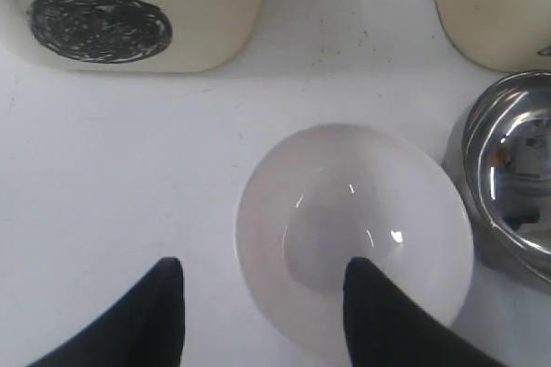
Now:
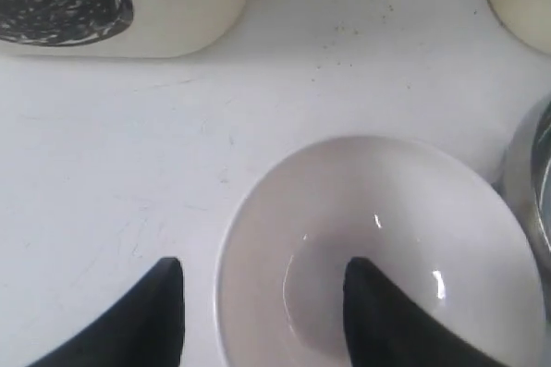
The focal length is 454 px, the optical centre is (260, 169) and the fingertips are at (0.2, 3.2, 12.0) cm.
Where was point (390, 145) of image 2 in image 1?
[364, 132]
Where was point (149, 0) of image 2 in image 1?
[184, 28]
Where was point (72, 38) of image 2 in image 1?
[122, 57]
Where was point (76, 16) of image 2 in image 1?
[129, 40]
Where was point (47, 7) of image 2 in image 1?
[109, 34]
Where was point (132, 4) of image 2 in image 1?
[172, 31]
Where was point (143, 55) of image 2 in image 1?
[174, 71]
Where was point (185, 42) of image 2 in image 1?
[207, 60]
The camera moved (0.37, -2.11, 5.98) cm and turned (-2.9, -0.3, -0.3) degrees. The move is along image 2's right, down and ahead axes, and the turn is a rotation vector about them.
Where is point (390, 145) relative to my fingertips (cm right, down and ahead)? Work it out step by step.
Match in image 1: (364, 132)
Lens distortion: small
Without the rotation = (364, 132) rotated by (2.9, 0.3, 0.3) degrees = (367, 109)
Disparity in y = 109 − 145 = -36 px
Pixels from centre = 109 − 169 = -60 px
Depth = (focal length × move down − pixels from centre × move ahead) / disparity = (454 × (-2.11) − (-60) × 5.98) / (-36) = (-957.94 − (-358.8)) / (-36) = -599.14 / (-36) = 16.6 cm
Right of the camera = (x − centre x) × depth / focal length = (390 − 260) × 16.6 / 454 = 4.8 cm
Down from the camera = (y − centre y) × depth / focal length = (145 − 169) × 16.6 / 454 = -0.9 cm
Offset = (right, down, depth) − fingertips = (4.8, -0.9, 16.6) − (0.2, 3.2, 12.0) = (4.6, -4.1, 4.6) cm
Would closing now pinch that exact spot? no
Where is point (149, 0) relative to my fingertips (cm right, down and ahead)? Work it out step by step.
Match in image 1: (184, 28)
Lens distortion: small
Without the rotation = (184, 28) rotated by (2.9, 0.3, 0.3) degrees = (186, 2)
Disparity in x = 186 − 149 = 37 px
Pixels from centre = 186 − 260 = -74 px
Depth = (focal length × move right − pixels from centre × move ahead) / disparity = (454 × 0.37 − (-74) × 5.98) / 37 = (167.98 − (-442.52)) / 37 = 610.5 / 37 = 16.5 cm
Right of the camera = (x − centre x) × depth / focal length = (149 − 260) × 16.5 / 454 = -4.0 cm
Down from the camera = (y − centre y) × depth / focal length = (0 − 169) × 16.5 / 454 = -6.1 cm
Offset = (right, down, depth) − fingertips = (-4.0, -6.1, 16.5) − (0.2, 3.2, 12.0) = (-4.2, -9.3, 4.5) cm
Would closing now pinch that exact spot? no
